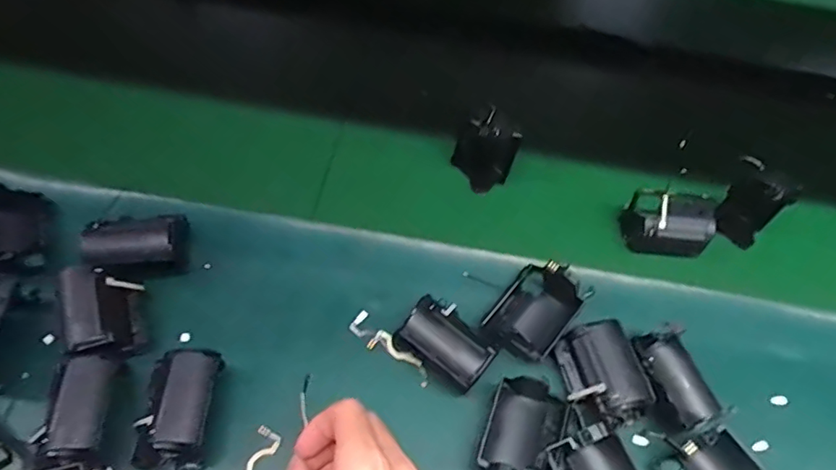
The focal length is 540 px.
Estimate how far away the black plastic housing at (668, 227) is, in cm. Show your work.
Edge pixels: (617, 219), (716, 228)
Physical size ≈ 8.6 cm
Apparent size = sqrt((716 - 617)^2 + (228 - 219)^2) = 99 px
Depth = focal length * physical size / apparent size = 540 * 8.6 / 99 = 46.9 cm
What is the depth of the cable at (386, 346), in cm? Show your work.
Edge pixels: (355, 318), (427, 385)
Physical size ≈ 7.5 cm
Apparent size = sqrt((427 - 355)^2 + (385 - 318)^2) = 98 px
Depth = focal length * physical size / apparent size = 540 * 7.5 / 98 = 41.3 cm
